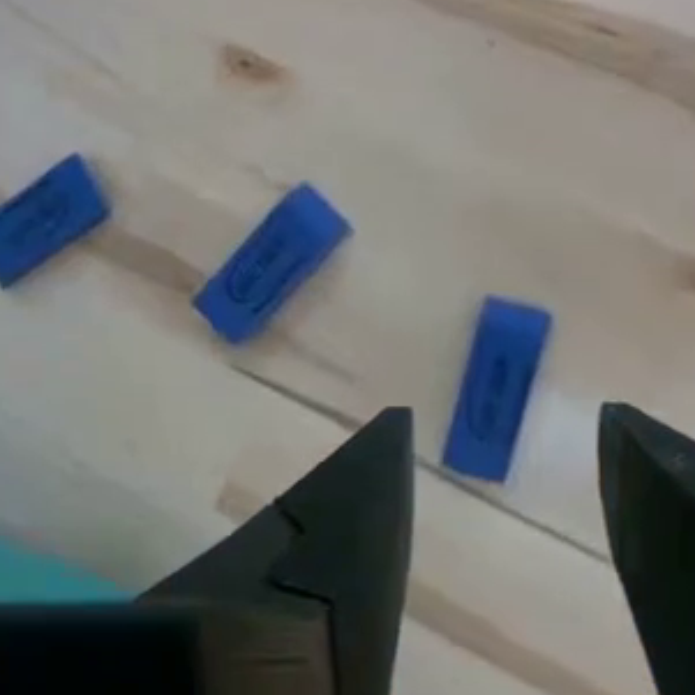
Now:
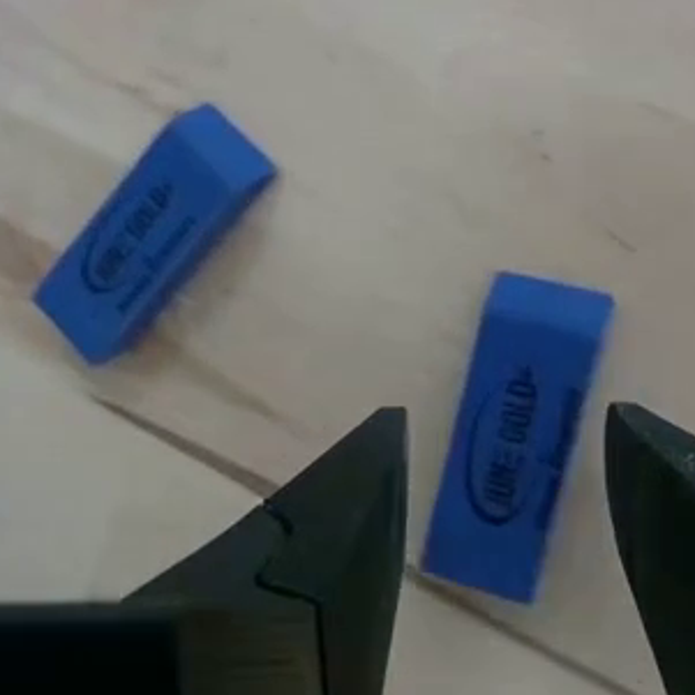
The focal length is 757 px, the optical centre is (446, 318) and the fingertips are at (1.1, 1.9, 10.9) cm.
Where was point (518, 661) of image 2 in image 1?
[499, 520]
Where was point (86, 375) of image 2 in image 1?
[227, 352]
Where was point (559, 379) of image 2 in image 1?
[522, 360]
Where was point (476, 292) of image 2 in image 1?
[473, 306]
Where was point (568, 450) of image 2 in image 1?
[526, 400]
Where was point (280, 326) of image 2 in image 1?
[354, 323]
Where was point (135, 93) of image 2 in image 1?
[255, 172]
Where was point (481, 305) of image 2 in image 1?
[477, 315]
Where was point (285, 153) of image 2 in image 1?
[356, 217]
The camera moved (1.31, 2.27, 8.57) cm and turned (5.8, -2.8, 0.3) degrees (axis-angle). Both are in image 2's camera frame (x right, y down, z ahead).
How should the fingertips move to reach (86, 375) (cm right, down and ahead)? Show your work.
Match in image 1: (227, 352)
Lens distortion: small
Without the rotation = (227, 352) rotated by (-5.8, 2.8, -0.3) degrees = (265, 430)
Disparity in x = 265 - 86 = 179 px
Pixels from centre = 265 - 446 = -181 px
Depth = (focal length × move right - pixels from centre × move ahead) / disparity = (757 × 1.31 - (-181) × 8.57) / 179 = (991.67 - (-1551.17)) / 179 = 2542.84 / 179 = 14.2 cm
Right of the camera = (x - centre x) × depth / focal length = (86 - 446) × 14.2 / 757 = -6.8 cm
Down from the camera = (y - centre y) × depth / focal length = (375 - 318) × 14.2 / 757 = 1.1 cm
Offset = (right, down, depth) - fingertips = (-6.8, 1.1, 14.2) - (1.1, 1.9, 10.9) = (-7.9, -0.8, 3.3) cm
Between the fingers? no
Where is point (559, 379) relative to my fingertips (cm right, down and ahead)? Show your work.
Match in image 1: (522, 360)
Lens distortion: small
Without the rotation = (522, 360) rotated by (-5.8, 2.8, -0.3) degrees = (561, 438)
Disparity in y = 438 - 379 = 59 px
Pixels from centre = 438 - 318 = 120 px
Depth = (focal length × move down - pixels from centre × move ahead) / disparity = (757 × 2.27 - 120 × 8.57) / 59 = (1718.39 - 1028.4) / 59 = 689.99 / 59 = 11.7 cm
Right of the camera = (x - centre x) × depth / focal length = (559 - 446) × 11.7 / 757 = 1.7 cm
Down from the camera = (y - centre y) × depth / focal length = (379 - 318) × 11.7 / 757 = 0.9 cm
Offset = (right, down, depth) - fingertips = (1.7, 0.9, 11.7) - (1.1, 1.9, 10.9) = (0.6, -1.0, 0.8) cm
Between the fingers? maybe
